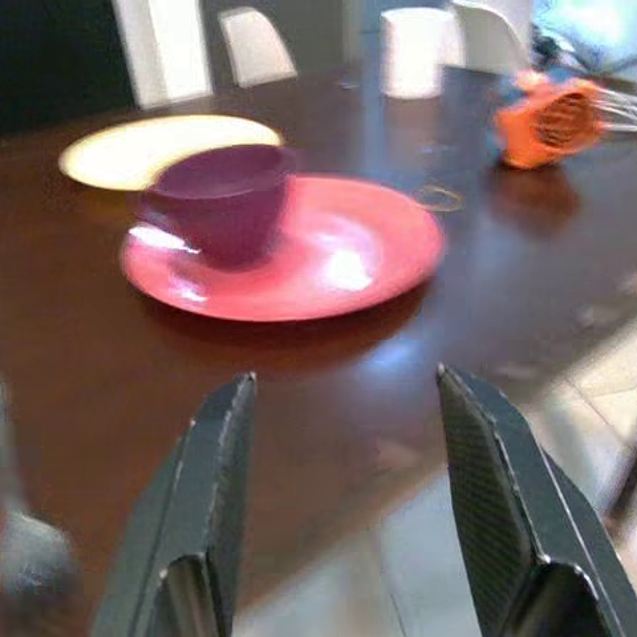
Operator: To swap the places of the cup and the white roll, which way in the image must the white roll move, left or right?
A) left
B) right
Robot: A
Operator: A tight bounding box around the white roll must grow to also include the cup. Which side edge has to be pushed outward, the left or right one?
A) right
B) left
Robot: B
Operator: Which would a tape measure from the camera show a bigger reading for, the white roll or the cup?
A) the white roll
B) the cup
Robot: A
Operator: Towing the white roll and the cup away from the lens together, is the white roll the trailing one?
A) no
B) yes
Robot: A
